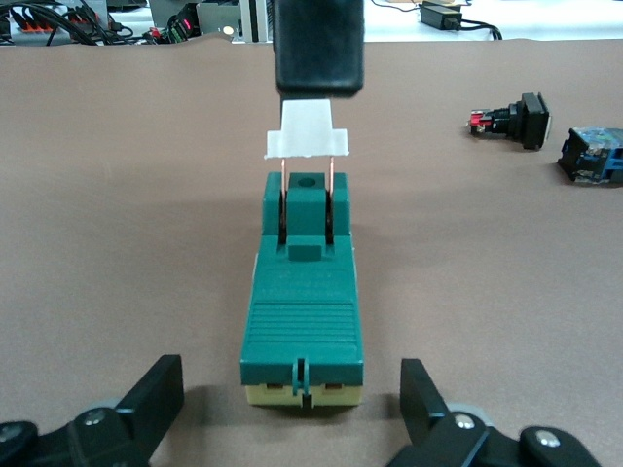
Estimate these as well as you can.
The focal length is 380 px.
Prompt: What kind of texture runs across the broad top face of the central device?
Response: Parallel horizontal ridges

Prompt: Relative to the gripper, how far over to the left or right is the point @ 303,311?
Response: right by 6 mm

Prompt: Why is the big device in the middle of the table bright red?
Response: It isn't red; the device in the middle is teal green with a pale yellow end.

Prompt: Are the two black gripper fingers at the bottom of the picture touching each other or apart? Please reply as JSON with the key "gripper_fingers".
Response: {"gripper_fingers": "apart"}

